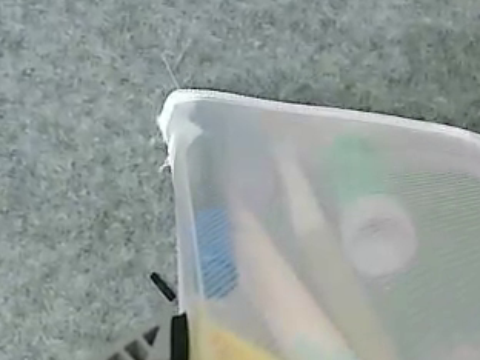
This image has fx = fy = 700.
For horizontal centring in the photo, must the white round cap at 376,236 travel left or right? Left.
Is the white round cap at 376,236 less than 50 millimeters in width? Yep.
